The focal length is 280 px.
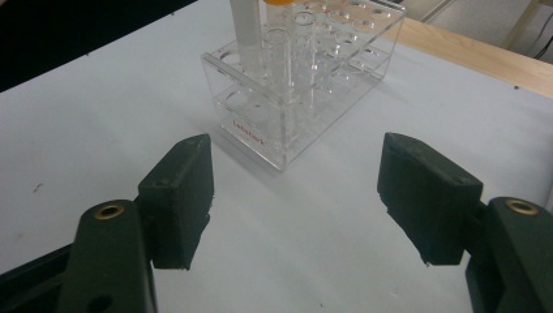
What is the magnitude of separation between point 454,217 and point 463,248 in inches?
0.41

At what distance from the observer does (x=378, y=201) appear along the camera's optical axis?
21.0 cm

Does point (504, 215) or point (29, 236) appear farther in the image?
point (29, 236)

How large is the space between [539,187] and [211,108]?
277mm

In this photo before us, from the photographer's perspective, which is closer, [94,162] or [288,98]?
[288,98]

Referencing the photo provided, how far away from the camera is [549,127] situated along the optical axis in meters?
0.246

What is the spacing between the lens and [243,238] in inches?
7.75

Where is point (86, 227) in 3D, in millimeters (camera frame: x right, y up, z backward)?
(-42, -16, -62)

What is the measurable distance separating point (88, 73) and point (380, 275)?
35.2 cm

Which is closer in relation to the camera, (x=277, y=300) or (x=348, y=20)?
(x=277, y=300)

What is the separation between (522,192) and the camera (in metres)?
0.210

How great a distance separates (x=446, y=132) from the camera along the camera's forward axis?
24.8 cm

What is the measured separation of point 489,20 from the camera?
5.470 feet

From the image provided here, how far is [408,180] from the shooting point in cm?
8.5

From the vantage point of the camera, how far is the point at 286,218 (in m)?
0.205

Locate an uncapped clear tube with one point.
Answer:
(277, 52)

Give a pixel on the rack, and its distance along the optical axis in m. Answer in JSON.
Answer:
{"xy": [261, 123], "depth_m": 0.203}

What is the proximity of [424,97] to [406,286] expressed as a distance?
0.182 metres

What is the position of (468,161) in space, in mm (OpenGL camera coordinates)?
(156, -4, -229)
